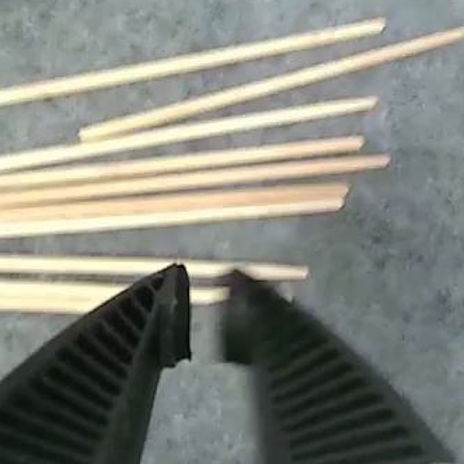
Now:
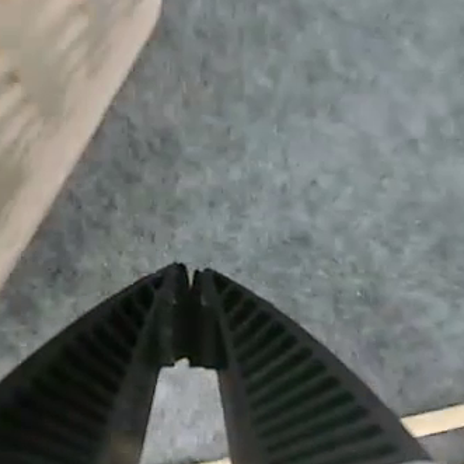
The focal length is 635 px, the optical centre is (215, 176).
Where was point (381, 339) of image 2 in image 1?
[207, 8]
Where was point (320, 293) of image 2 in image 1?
out of view
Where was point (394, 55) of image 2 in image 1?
out of view
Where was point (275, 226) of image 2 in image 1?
out of view
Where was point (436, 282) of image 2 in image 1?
out of view
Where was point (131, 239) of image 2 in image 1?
out of view
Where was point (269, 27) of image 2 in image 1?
out of view
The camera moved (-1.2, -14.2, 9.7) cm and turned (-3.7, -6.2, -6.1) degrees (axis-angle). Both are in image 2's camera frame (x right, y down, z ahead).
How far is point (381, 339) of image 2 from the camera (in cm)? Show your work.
In image 1: (207, 8)
Lens distortion: small
With the camera's turn undone = (207, 8) rotated by (3.7, 6.2, 6.1) degrees = (297, -34)
Parallax in y = -34 - 339 = -373 px
Pixels from centre = -34 - 176 = -210 px
Depth = (focal length * move down - pixels from centre * move ahead) / parallax = (635 * (-14.2) - (-210) * 9.7) / (-373) = (-9017 - (-2037)) / (-373) = -6980 / (-373) = 18.7 cm
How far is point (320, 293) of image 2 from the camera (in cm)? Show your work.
In image 1: out of view, so can't triangulate
Depth by eye: about 18.5 cm
